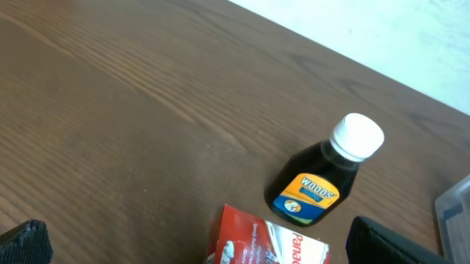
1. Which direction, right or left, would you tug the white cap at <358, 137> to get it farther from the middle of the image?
right
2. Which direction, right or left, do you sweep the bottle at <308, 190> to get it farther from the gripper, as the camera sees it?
right
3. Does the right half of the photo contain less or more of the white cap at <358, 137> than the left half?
more
